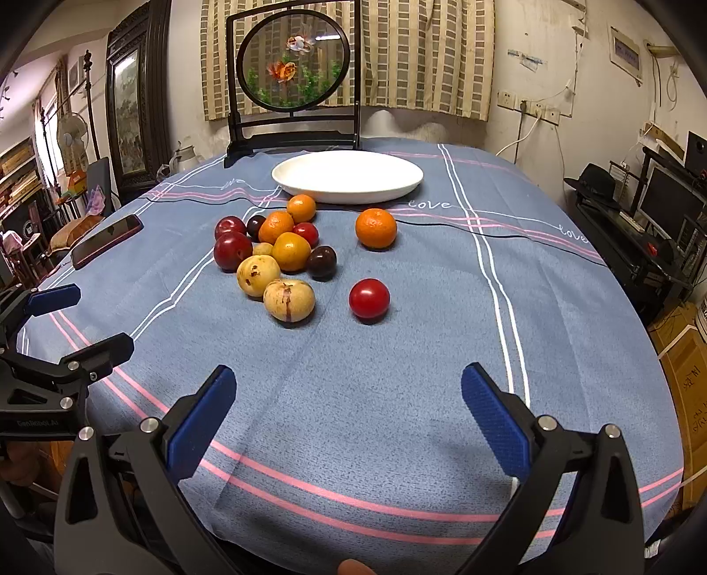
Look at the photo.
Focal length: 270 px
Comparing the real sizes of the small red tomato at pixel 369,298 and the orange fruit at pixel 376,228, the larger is the orange fruit.
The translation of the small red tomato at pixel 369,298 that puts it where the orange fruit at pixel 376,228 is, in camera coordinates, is 1 inch to the right, 3 inches up and 3 inches forward.
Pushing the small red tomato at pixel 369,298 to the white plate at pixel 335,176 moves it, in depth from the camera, farther
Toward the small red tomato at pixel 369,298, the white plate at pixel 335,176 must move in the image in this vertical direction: down.
